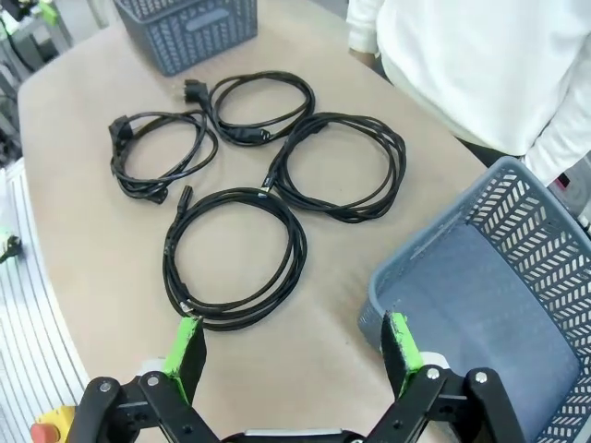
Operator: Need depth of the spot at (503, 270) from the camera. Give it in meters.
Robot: 0.360 meters
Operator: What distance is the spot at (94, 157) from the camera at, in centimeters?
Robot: 45.4 centimeters
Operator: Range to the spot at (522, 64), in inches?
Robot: 12.8 inches
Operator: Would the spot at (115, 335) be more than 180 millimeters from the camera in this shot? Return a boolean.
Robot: true
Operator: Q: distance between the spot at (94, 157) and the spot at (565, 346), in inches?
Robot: 29.0 inches
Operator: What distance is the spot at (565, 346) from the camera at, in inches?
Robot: 12.3 inches
